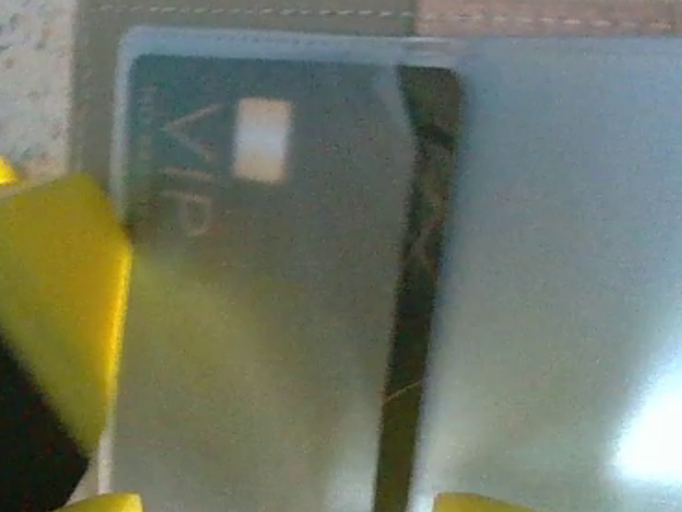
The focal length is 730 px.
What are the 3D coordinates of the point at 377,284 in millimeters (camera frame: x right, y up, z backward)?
(5, -4, -100)

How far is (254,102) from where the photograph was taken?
106mm

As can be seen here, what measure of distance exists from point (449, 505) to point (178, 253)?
5.6cm

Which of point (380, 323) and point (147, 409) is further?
point (147, 409)

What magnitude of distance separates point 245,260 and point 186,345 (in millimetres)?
19

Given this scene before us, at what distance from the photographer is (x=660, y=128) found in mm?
84

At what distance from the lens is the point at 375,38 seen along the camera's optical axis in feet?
0.335

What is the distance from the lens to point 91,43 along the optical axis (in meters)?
0.125

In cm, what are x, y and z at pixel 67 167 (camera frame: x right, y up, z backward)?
(-5.1, 1.6, -13.1)

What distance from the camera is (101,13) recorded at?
123 millimetres

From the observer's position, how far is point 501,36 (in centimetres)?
9.5

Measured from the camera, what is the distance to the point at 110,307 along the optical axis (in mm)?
102

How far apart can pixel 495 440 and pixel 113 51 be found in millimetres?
88

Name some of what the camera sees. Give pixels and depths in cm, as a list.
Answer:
- card holder (254, 2): 11.0 cm
- black credit card (236, 216): 10.9 cm

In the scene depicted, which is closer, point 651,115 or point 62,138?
point 651,115

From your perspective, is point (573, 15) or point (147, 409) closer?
point (573, 15)

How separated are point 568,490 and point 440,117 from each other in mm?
49

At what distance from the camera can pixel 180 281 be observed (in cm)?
11.5
